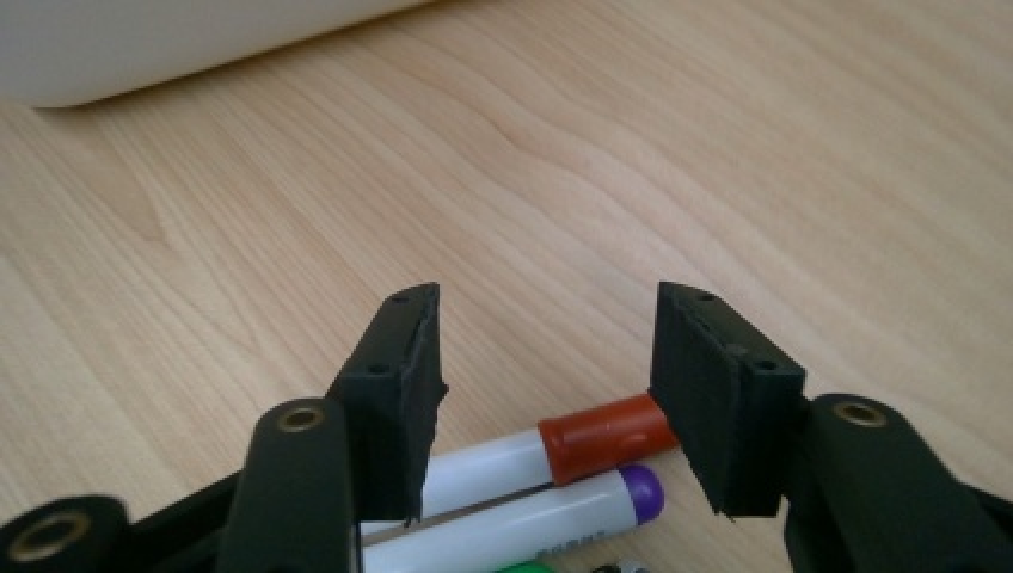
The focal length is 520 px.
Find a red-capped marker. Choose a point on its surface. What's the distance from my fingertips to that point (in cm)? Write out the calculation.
Where the fingertips would meet: at (546, 316), depth ≈ 11.2 cm
Red-capped marker: at (603, 430), depth ≈ 13.6 cm
Forward = object depth - fingertip depth = 13.6 - 11.2 = 2.4 cm
Right of the fingertips ≈ 1.7 cm
Down from the fingertips ≈ 3.1 cm
Distance = √(forward² + right² + down²) = √(2.4² + 1.7² + 3.1²) = 4.3 cm
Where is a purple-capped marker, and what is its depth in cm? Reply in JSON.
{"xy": [562, 516], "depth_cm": 13.0}
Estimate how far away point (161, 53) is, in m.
0.166
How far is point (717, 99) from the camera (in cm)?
18.5
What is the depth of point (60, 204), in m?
0.173
